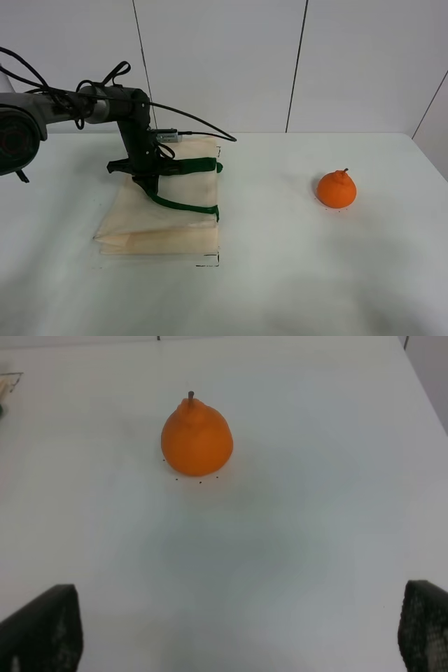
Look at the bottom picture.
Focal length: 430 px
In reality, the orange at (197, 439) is 82mm wide.
